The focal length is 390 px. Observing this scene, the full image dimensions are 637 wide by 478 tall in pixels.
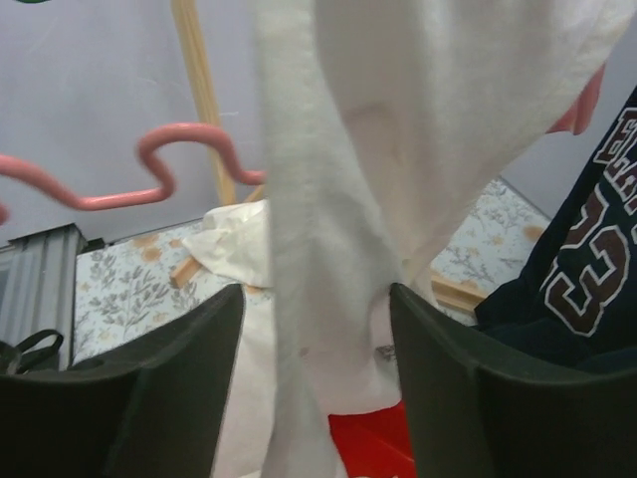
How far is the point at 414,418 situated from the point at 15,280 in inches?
25.35

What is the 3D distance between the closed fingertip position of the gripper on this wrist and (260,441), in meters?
0.29

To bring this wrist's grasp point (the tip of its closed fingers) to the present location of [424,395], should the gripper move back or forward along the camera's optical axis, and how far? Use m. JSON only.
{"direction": "back", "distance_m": 0.051}

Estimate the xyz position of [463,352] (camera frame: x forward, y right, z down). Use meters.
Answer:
(0.082, 0.031, 0.023)

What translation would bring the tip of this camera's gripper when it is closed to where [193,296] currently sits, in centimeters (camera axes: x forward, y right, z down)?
(38.2, -16.9, 5.3)

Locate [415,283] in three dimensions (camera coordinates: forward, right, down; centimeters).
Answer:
(18.0, 4.4, 1.8)

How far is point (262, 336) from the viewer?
410 millimetres

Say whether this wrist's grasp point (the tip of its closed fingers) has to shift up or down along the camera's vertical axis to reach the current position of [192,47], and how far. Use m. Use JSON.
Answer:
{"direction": "up", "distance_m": 0.230}

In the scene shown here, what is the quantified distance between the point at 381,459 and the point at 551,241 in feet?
0.94

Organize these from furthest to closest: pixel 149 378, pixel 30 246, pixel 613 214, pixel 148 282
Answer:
pixel 30 246, pixel 148 282, pixel 613 214, pixel 149 378

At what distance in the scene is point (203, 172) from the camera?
25.38 inches

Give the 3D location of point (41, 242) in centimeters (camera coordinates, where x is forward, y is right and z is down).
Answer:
(60.8, -43.6, -0.2)

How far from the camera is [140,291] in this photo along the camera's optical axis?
53.8 centimetres

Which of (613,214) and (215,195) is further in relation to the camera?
(215,195)

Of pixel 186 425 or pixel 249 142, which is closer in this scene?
pixel 186 425

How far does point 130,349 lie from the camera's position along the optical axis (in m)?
0.08

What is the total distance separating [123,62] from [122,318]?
330 mm

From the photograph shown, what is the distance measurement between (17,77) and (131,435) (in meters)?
0.57

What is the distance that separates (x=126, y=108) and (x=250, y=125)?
0.584 feet

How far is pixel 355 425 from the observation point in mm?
400

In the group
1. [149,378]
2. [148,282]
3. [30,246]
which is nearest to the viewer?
[149,378]

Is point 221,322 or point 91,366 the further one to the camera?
point 221,322

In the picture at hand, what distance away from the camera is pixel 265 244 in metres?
0.54

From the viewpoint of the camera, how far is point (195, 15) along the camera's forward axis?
402mm

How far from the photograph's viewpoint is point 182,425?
0.273 ft

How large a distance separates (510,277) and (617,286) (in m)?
0.24

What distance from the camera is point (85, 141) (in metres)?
0.55
